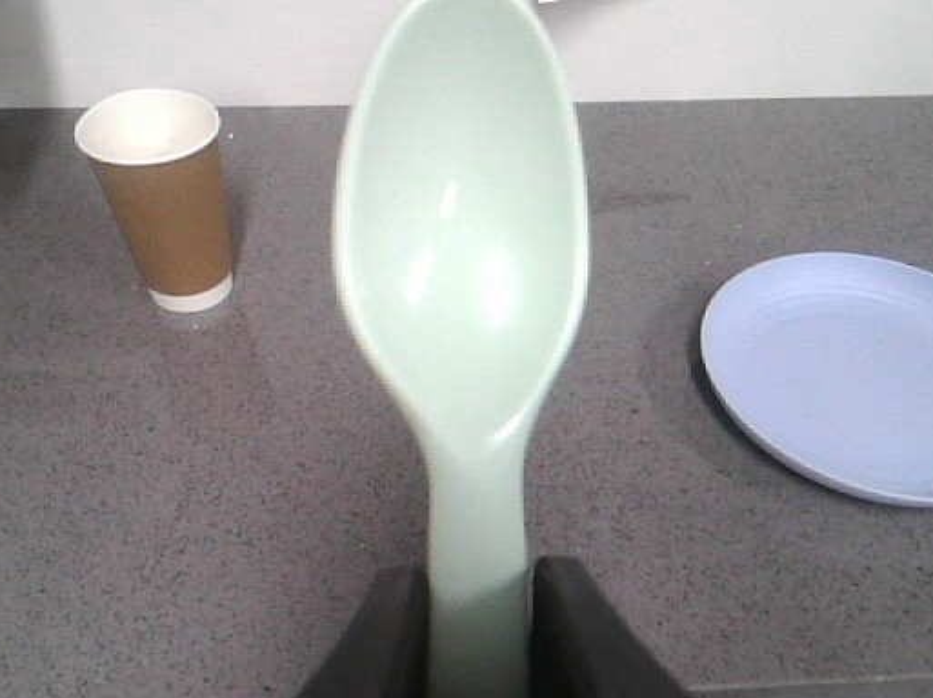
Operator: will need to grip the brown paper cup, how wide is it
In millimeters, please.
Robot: 77
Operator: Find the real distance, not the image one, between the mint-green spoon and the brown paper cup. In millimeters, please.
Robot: 466
